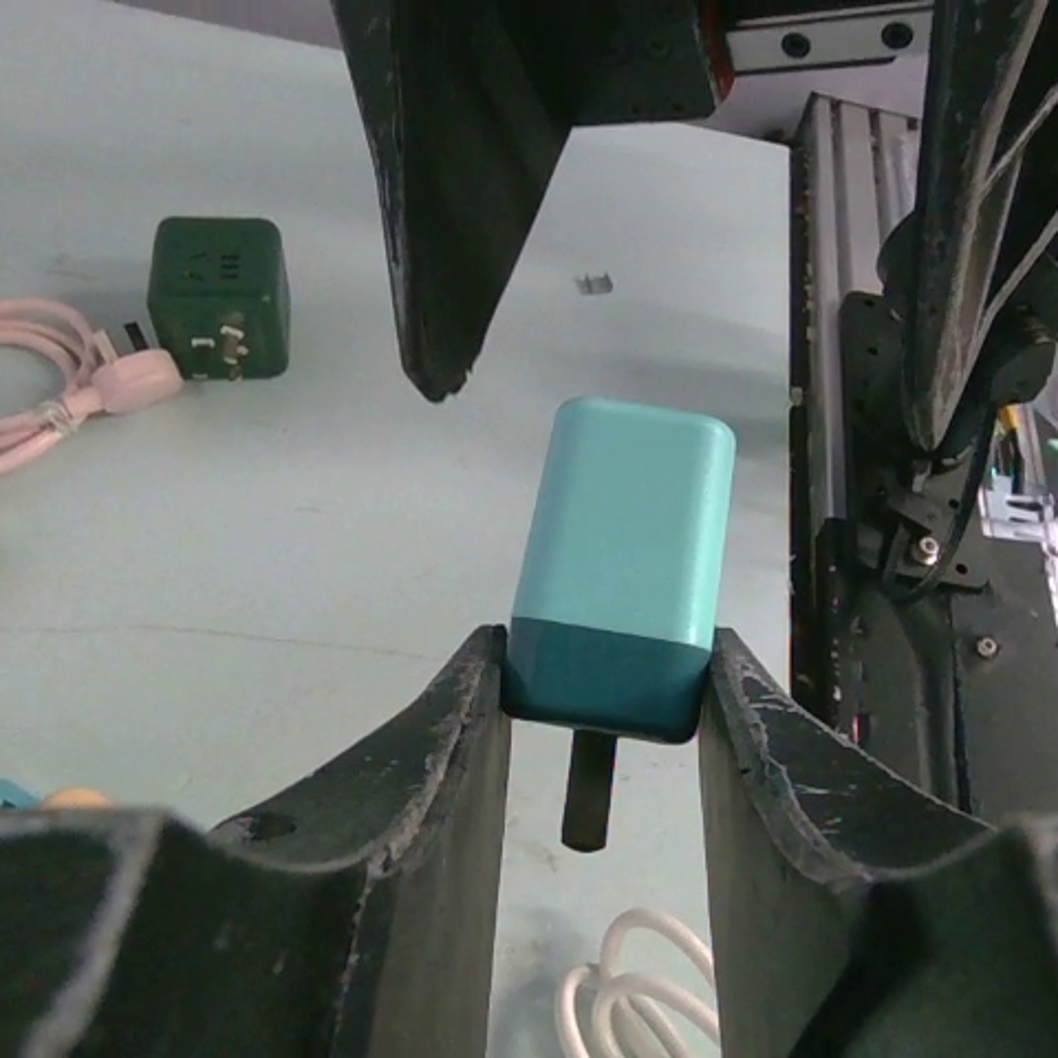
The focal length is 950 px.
[INFO] grip width for the teal plug block at (620, 574): 2.6 centimetres.
[INFO] width across the dark green cube socket at (217, 263): 6.0 centimetres.
[INFO] the teal plug block at (620, 574) span: 4.4 centimetres.
[INFO] the teal plug block at (620, 574) to the dark green cube socket at (217, 263) dist: 38.9 centimetres.
[INFO] more distant: the dark green cube socket at (217, 263) or the teal plug block at (620, 574): The dark green cube socket.
